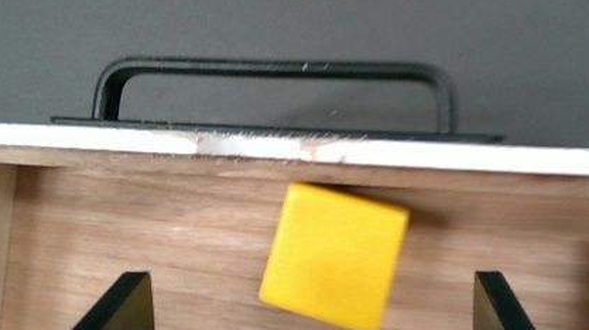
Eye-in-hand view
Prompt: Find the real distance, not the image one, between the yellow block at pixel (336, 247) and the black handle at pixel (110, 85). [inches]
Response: 5.0

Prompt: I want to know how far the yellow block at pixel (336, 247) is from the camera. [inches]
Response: 8.5

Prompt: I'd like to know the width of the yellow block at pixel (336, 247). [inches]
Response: 1.9

